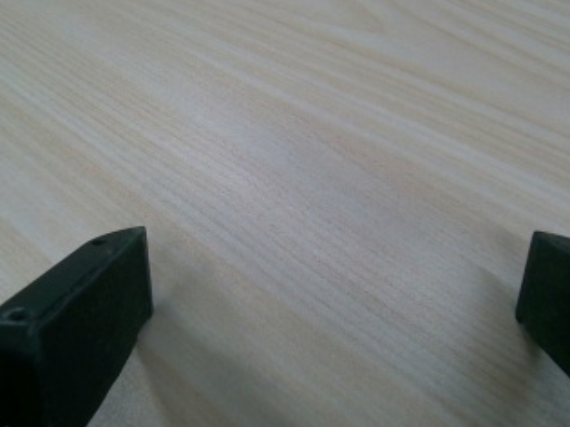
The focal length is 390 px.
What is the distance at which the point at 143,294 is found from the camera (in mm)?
86

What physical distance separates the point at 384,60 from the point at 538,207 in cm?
7.1

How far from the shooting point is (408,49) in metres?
0.14

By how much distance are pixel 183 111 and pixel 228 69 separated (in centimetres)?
2.3

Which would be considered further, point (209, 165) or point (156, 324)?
point (209, 165)

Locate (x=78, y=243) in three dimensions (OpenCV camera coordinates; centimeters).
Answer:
(-5.8, 0.8, 11.1)

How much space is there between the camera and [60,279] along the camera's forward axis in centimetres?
6.3

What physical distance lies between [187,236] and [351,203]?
0.05 meters

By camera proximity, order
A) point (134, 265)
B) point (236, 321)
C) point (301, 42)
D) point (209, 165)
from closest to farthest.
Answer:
point (134, 265) < point (236, 321) < point (209, 165) < point (301, 42)

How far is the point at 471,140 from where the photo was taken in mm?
123

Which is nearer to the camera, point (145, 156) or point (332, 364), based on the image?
point (332, 364)

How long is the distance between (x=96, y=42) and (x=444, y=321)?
0.15 metres

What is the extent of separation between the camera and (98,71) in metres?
0.14

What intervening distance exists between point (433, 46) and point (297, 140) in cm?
6.5

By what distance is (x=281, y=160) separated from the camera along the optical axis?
122mm

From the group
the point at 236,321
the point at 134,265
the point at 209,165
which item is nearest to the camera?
the point at 134,265

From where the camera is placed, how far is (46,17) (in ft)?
0.51

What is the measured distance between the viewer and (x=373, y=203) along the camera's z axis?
0.374 feet

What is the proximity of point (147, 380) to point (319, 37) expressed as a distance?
126 mm

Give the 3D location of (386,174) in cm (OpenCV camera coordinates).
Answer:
(3.1, -1.2, 11.8)

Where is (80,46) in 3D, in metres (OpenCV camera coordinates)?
(-0.076, -0.062, 0.147)

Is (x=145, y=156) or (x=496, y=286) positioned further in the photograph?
(x=145, y=156)

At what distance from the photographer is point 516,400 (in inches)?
3.53
